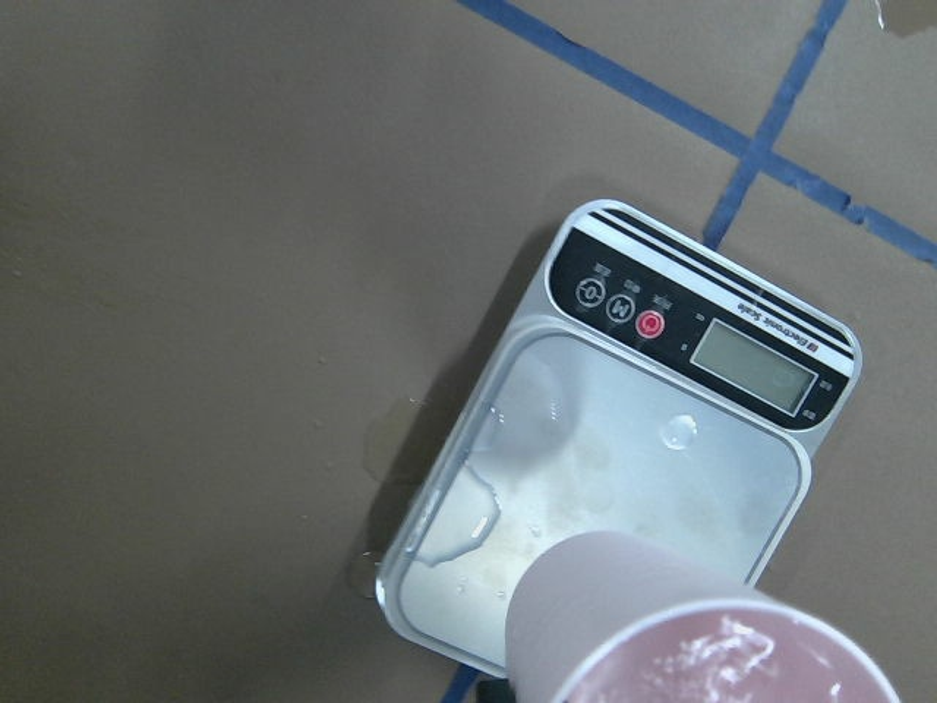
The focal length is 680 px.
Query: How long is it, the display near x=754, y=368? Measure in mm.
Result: Approximately 52 mm.
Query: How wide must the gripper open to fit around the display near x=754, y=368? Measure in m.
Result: Approximately 0.021 m.
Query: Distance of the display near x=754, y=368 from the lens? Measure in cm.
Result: Approximately 29.3 cm.
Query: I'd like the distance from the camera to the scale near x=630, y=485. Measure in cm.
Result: Approximately 28.3 cm.
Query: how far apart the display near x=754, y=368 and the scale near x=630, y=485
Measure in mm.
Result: Approximately 75 mm.
